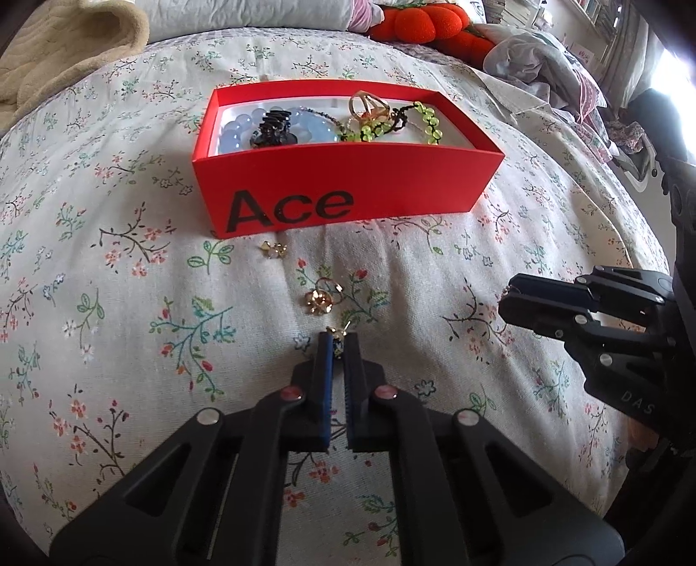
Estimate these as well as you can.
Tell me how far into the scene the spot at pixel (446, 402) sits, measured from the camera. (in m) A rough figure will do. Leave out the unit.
0.11
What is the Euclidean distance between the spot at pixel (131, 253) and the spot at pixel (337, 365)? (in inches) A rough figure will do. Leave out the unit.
5
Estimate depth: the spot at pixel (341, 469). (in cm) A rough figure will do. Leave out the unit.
9
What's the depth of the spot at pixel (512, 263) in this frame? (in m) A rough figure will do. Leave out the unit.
0.17
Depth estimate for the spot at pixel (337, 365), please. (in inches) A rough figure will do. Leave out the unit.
5
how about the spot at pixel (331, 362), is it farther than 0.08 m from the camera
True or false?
true
